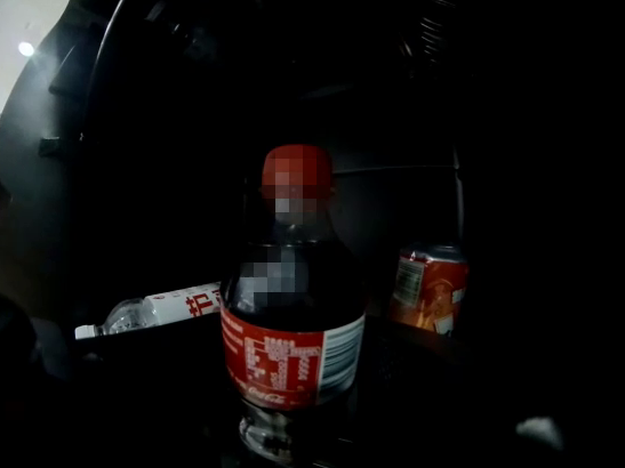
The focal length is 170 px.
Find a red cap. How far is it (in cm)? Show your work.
Position in the image: (296, 171)
Endpoints: (263, 171), (331, 171)
Apparent size = 331 - 263 = 68 px
Real size ≈ 2.7 cm
Distance = focal length * real size / apparent size = 170 * 2.7 / 68 = 6.8 cm
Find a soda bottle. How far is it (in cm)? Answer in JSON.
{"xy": [294, 303], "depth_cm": 5.2}
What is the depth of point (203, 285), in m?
0.184
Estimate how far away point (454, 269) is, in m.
0.098
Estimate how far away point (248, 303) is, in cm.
5.5
